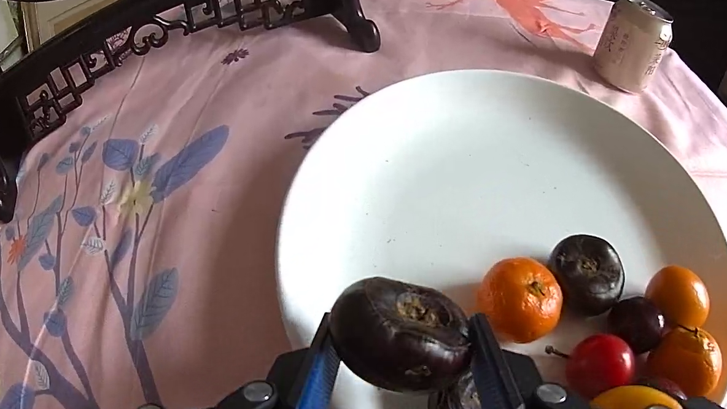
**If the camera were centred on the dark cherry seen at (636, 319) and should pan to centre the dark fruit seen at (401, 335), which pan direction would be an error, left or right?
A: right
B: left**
A

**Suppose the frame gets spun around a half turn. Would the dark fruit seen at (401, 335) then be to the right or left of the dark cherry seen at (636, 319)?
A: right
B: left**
A

